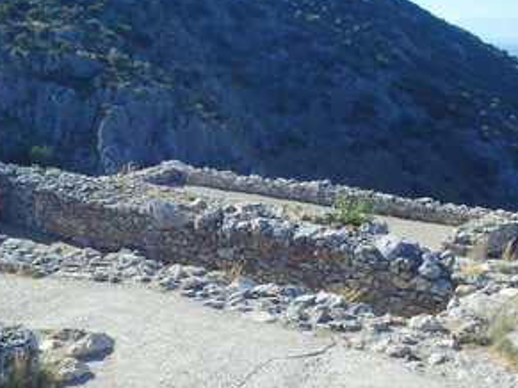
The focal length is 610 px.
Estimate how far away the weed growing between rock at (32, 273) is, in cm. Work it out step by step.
Edges: (20, 270), (45, 275)
Physical size ≈ 28.9 cm
Apparent size = √((45 - 20)² + (275 - 270)²) = 25 px
Depth = focal length × physical size / apparent size = 610 × 28.9 / 25 = 705.2 cm
